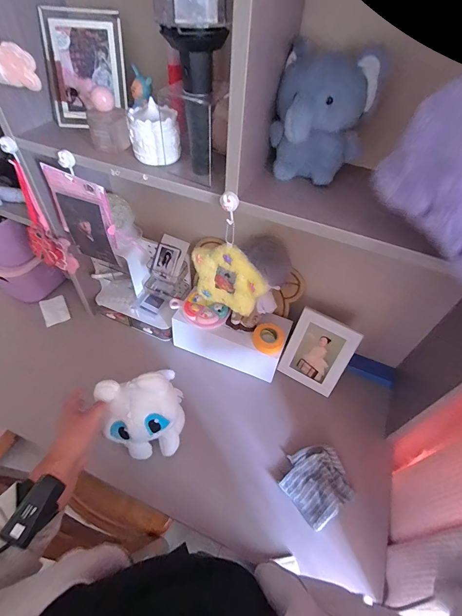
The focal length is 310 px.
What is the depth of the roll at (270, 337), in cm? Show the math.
Endpoints: (251, 339), (285, 339)
Real size ≈ 8.0 cm
Size in the image = 285 - 251 = 34 px
Distance from the camera = focal length · real size / size in the image = 310 · 8.0 / 34 = 72.9 cm
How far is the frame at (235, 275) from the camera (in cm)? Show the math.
Endpoints: (196, 287), (269, 287)
Real size ≈ 12.8 cm
Size in the image = 269 - 196 = 73 px
Distance from the camera = focal length · real size / size in the image = 310 · 12.8 / 73 = 54.4 cm
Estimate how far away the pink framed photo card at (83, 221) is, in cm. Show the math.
Endpoints: (40, 163), (114, 267)
Real size ≈ 25.0 cm
Size in the image = √((114 - 40)² + (267 - 163)²) = 128 px
Distance from the camera = focal length · real size / size in the image = 310 · 25.0 / 128 = 60.5 cm
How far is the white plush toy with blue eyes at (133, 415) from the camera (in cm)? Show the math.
Endpoints: (93, 396), (183, 396)
Real size ≈ 17.5 cm
Size in the image = 183 - 93 = 90 px
Distance from the camera = focal length · real size / size in the image = 310 · 17.5 / 90 = 60.3 cm
